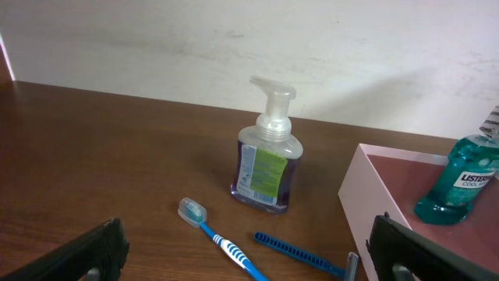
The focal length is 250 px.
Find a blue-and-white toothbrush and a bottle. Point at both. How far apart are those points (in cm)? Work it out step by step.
Blue-and-white toothbrush: at (191, 210), depth ≈ 30.1 cm
Bottle: at (269, 147), depth ≈ 29.2 cm
Difference in the image plane ≈ 11.8 cm
Depth difference = 30.1 − 29.2 = 0.9 cm
Distance = √(difference in the image plane² + depth difference²) = √(11.8² + 0.9²) = 11.8 cm
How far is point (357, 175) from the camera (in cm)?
33.6
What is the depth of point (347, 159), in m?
0.490
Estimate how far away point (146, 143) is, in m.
0.446
